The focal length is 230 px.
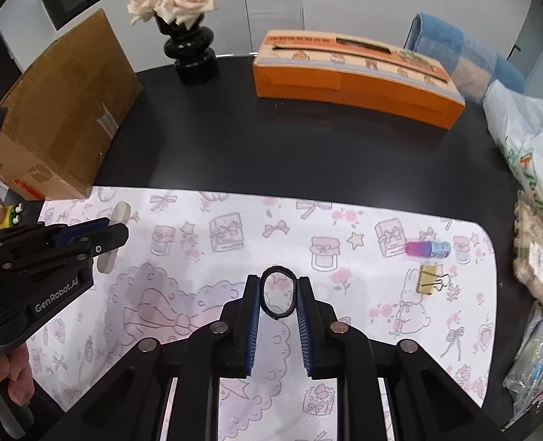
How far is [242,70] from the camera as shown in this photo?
0.369m

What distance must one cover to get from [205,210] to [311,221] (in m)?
0.121

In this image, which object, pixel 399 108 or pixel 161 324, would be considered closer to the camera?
pixel 161 324

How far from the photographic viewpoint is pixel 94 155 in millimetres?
285

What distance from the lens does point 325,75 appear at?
0.270 m

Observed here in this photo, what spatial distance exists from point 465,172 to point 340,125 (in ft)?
0.699

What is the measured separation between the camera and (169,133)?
31.5 centimetres

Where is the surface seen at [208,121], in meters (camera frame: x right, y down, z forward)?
(-0.094, -0.147, 0.317)

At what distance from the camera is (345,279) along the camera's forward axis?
8.79 inches

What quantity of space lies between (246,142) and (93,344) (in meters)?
0.341

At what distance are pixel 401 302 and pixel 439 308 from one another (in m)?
0.055

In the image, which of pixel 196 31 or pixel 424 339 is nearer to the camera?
pixel 424 339

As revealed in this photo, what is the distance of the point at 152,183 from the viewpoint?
283 mm

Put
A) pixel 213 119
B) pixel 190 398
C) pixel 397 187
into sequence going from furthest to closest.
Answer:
1. pixel 213 119
2. pixel 397 187
3. pixel 190 398

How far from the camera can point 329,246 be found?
0.780 feet

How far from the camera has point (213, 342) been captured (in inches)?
2.62

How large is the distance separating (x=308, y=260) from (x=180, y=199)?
167mm

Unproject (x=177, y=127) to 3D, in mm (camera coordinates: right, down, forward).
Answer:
(-145, -143, 319)

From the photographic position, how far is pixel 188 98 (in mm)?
345

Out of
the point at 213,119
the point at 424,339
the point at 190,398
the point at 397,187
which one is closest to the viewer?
the point at 190,398

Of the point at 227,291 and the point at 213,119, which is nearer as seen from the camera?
the point at 227,291

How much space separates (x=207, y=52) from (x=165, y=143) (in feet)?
0.613

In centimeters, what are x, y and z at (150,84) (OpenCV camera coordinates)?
(-25.6, -28.9, 38.4)
